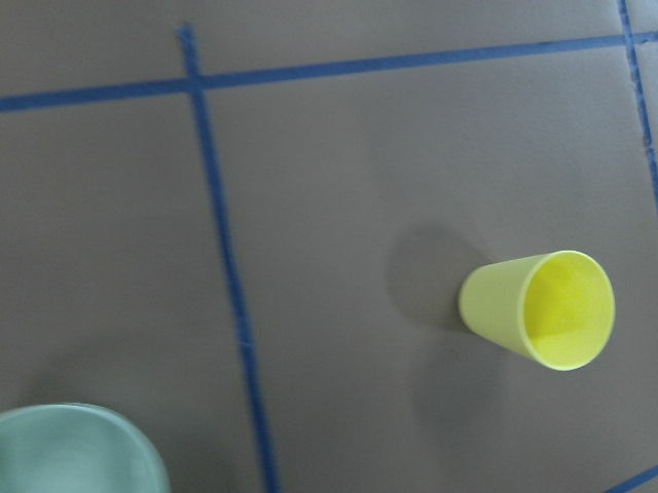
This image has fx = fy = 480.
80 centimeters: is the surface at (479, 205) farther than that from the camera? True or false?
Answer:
false
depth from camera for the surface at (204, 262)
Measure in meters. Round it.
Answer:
0.31 meters
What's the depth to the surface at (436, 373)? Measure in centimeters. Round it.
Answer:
36 centimeters
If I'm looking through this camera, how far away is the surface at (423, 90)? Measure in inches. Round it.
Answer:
14 inches
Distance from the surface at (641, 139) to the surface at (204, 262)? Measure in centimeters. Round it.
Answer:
40 centimeters
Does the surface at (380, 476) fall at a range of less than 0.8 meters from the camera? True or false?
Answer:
true
